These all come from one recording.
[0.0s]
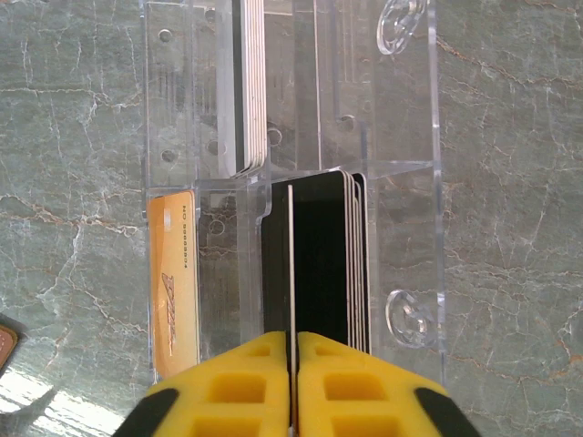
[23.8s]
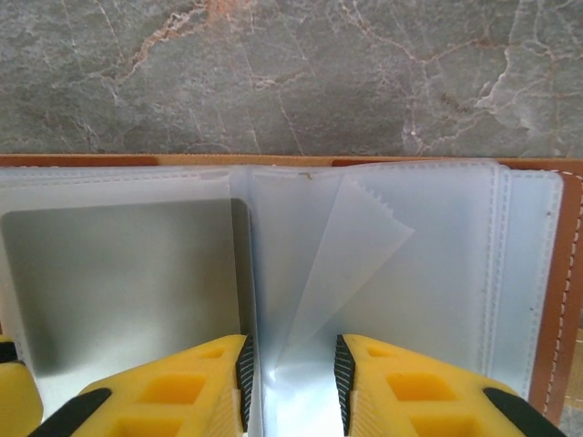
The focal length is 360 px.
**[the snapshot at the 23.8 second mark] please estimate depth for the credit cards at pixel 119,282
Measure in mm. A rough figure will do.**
86 millimetres

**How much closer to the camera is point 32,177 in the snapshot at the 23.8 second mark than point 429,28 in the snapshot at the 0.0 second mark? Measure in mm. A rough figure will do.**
125 millimetres

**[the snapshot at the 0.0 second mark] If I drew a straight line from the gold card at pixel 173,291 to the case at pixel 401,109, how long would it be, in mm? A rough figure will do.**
156 millimetres

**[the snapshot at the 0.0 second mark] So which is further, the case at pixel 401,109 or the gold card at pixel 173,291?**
the case

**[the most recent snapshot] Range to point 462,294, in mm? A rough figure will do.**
83 millimetres

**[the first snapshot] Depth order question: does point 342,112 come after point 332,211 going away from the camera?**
yes

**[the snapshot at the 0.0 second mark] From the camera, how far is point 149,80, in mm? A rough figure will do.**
181 millimetres

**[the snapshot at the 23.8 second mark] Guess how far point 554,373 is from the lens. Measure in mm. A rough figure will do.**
87 millimetres

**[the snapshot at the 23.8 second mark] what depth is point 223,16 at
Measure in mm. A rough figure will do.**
82 millimetres

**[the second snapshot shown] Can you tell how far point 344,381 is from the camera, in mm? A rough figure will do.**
85 millimetres

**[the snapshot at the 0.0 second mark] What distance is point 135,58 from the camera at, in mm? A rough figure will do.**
180 millimetres

